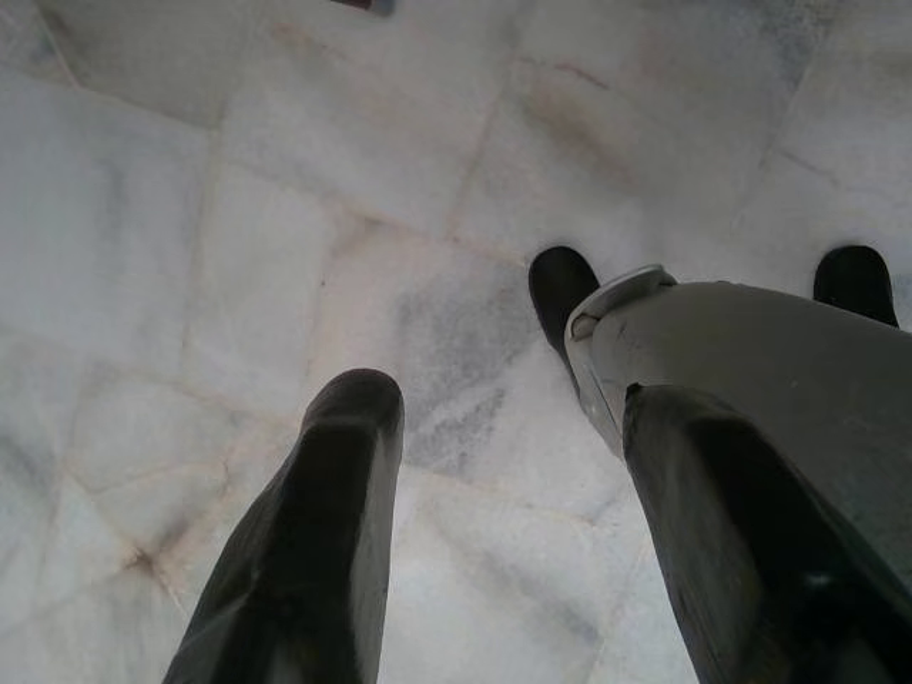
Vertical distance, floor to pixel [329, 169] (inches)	0.0
